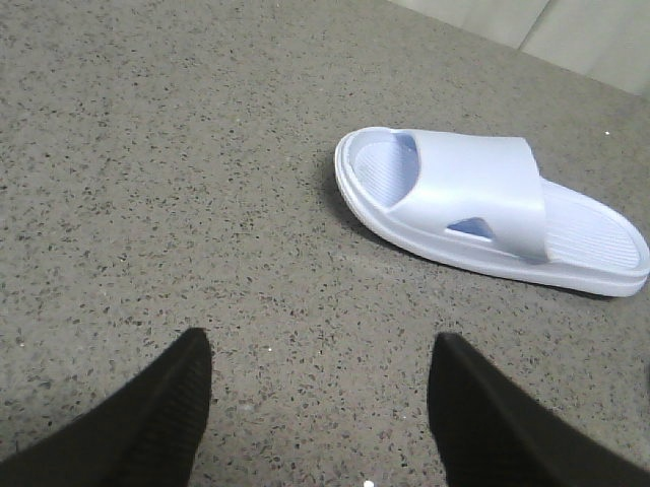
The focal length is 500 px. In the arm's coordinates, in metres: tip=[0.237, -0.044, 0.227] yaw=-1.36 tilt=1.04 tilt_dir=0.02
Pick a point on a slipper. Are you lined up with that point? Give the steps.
Slipper: pixel (465, 202)
Where the gripper would land if lowered vertically: (222, 472)
Error right in the image: about 0.116 m
Error up in the image: about 0.146 m
Image right, in the arm's axes = (cos(yaw), sin(yaw)) = (cos(-1.36), sin(-1.36)) = (0.209, -0.978)
Image up, in the arm's axes = (-sin(yaw), cos(yaw)) = (0.978, 0.209)
Move = error right * image right + error up * image up = 0.116 * (0.209, -0.978) + 0.146 * (0.978, 0.209) = (0.167, -0.083) m
Goal = tip + move = (0.237, -0.044) + (0.167, -0.083) = (0.404, -0.127) m
Distance to move = sqrt(0.167^2 + (-0.083)^2) = 0.186 m
Lined up (within 0.02 m)? 0.186 >= 0.02, so no
